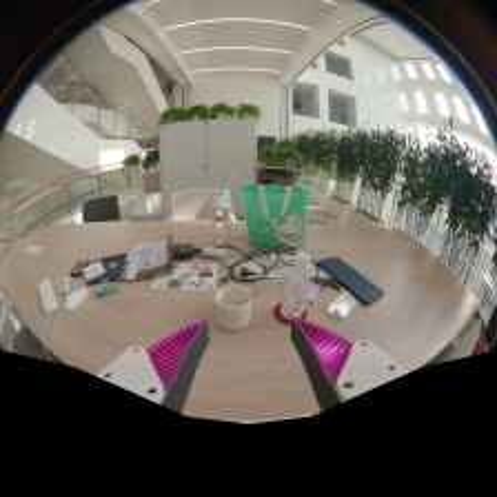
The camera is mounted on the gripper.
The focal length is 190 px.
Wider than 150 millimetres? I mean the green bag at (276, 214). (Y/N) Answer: Y
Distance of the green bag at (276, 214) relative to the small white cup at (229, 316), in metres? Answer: 0.462
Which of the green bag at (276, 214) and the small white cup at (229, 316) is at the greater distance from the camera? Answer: green bag
